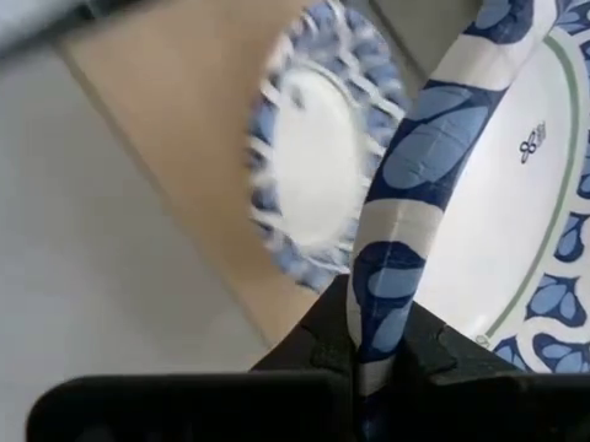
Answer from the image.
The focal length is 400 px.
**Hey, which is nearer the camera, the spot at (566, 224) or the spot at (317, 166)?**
The spot at (566, 224).

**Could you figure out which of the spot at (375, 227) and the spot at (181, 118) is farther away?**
The spot at (181, 118).

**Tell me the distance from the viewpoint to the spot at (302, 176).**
25 cm.

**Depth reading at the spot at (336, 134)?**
28 cm.

